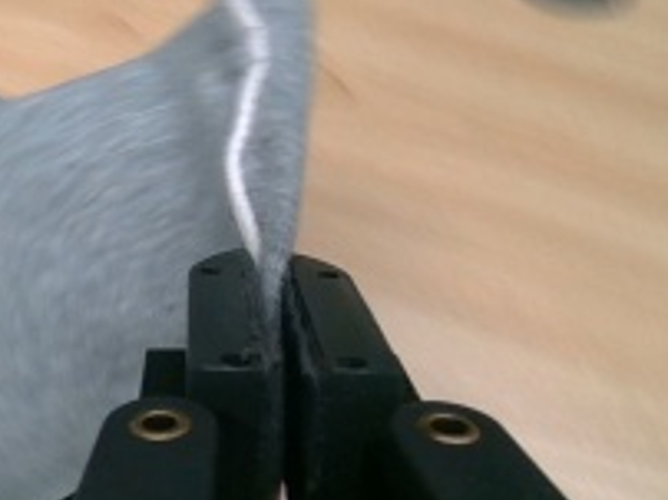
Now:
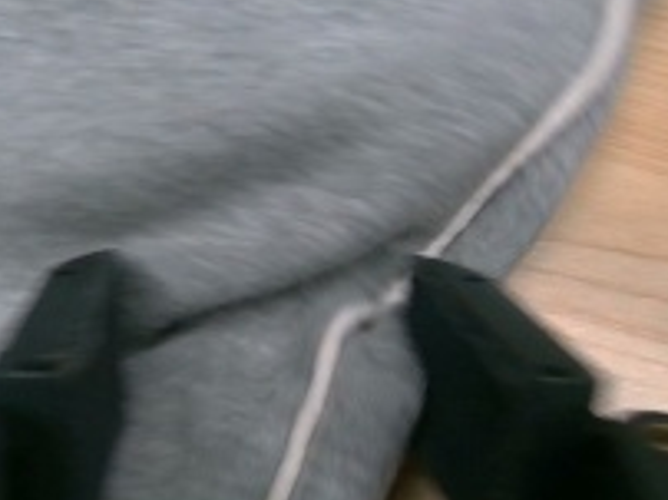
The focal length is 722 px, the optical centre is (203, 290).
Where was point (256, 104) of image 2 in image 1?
hidden
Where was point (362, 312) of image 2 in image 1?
hidden
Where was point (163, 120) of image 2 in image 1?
hidden
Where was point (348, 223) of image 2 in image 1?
hidden
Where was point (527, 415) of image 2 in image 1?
on the gripper
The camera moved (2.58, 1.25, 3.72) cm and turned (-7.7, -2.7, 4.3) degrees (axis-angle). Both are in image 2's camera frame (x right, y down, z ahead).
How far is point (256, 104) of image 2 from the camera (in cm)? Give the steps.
Match in image 1: hidden, so can't triangulate
Depth: about 10.6 cm
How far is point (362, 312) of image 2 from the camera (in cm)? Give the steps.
Match in image 1: hidden, so can't triangulate
Depth: about 9.5 cm
